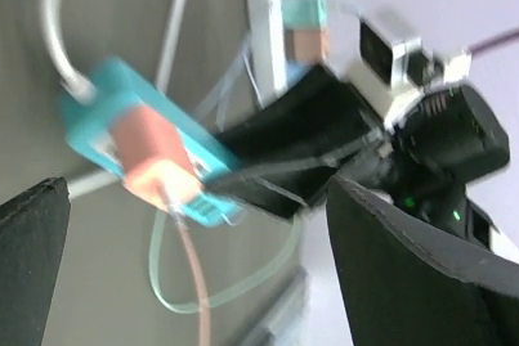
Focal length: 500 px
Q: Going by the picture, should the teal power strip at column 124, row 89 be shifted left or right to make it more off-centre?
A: left
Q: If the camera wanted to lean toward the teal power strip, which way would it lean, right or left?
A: left
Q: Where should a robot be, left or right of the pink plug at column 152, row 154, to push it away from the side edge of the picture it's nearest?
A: left
